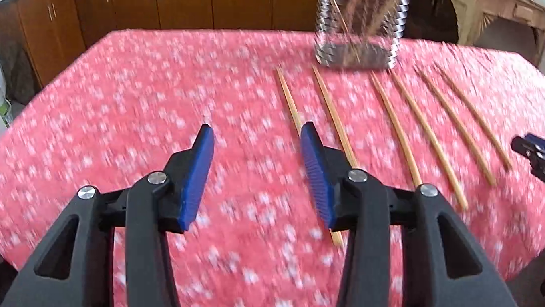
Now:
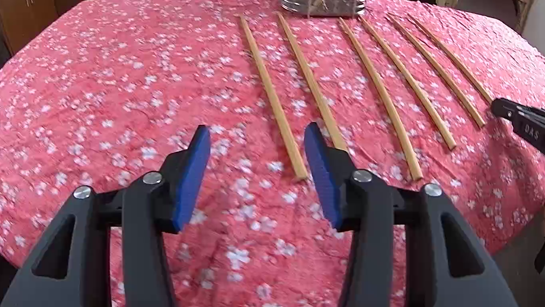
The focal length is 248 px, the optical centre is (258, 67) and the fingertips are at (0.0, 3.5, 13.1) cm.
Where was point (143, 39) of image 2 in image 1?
[182, 91]
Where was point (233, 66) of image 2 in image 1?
[275, 131]
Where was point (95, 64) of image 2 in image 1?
[135, 116]
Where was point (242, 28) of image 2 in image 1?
[280, 84]
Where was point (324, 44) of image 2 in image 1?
[358, 104]
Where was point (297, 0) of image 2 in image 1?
[331, 51]
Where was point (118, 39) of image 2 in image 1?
[155, 87]
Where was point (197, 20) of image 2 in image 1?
[235, 72]
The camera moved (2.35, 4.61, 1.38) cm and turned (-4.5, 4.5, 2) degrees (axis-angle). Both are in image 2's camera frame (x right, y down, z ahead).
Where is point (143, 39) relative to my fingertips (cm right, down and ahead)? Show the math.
Match in image 1: (182, 91)
Lens distortion: too large to triangulate
Depth by eye ≈ 28.8 cm
Right of the camera ≈ -14.5 cm
Down from the camera ≈ -3.6 cm
Offset = (right, down, depth) − fingertips = (-14.5, -3.6, 28.8) − (0.0, 3.5, 13.1) = (-14.5, -7.1, 15.7) cm
If I closed now, would that point be between the fingertips? no
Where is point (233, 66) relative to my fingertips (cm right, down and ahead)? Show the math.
Match in image 1: (275, 131)
Lens distortion: small
With the camera's turn undone = (275, 131) rotated by (4.5, -4.5, -2) degrees = (257, 110)
Parallax in y = 110 − 66 = 44 px
Pixels from centre = 110 − 67 = 43 px
Depth = (focal length × move down − pixels from centre × move ahead) ÷ parallax = (248 × 4.61 − 43 × 1.38) ÷ 44 = (1143.28 − 59.34) ÷ 44 = 1083.94 ÷ 44 = 24.6 cm
Right of the camera = (x − centre x) × depth ÷ focal length = (233 − 258) × 24.6 ÷ 248 = -2.5 cm
Down from the camera = (y − centre y) × depth ÷ focal length = (66 − 67) × 24.6 ÷ 248 = -0.1 cm
Offset = (right, down, depth) − fingertips = (-2.5, -0.1, 24.6) − (0.0, 3.5, 13.1) = (-2.5, -3.6, 11.5) cm
If I closed now, would that point be between the fingertips? no
